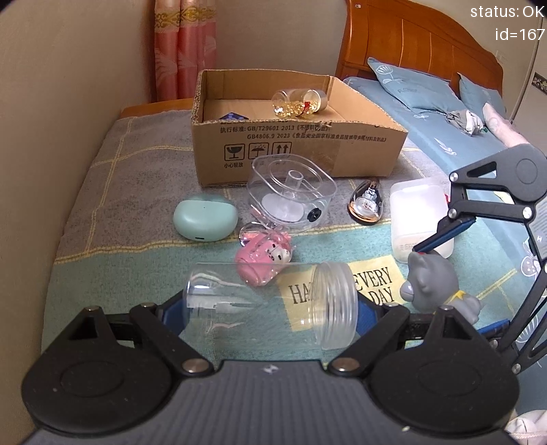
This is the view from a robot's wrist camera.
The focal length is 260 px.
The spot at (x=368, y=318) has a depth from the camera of 110 mm.
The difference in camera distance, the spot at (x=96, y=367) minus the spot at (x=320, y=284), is -79 mm.
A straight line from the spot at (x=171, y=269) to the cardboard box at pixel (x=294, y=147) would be 169 mm long.
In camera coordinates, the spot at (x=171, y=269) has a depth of 204 mm.
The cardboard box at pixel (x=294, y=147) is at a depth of 256 mm.
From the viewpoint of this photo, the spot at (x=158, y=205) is 246 mm away.
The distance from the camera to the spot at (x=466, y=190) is 151 mm.
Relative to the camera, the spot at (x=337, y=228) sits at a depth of 255 mm.
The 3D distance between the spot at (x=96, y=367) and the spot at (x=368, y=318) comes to 111 mm.
